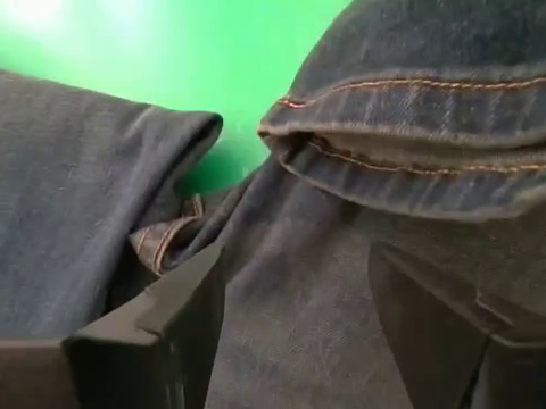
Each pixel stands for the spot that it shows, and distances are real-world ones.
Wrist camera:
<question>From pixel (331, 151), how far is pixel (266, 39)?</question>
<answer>Roughly 3.7 inches.</answer>
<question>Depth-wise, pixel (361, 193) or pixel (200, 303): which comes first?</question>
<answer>Pixel (200, 303).</answer>
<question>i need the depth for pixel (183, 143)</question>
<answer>Roughly 6.2 inches.</answer>
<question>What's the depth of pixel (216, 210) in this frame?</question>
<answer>Roughly 6.5 inches.</answer>
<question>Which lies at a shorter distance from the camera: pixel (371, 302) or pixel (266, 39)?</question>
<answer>Pixel (371, 302).</answer>
